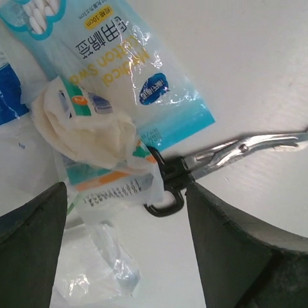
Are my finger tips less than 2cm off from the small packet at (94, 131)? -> no
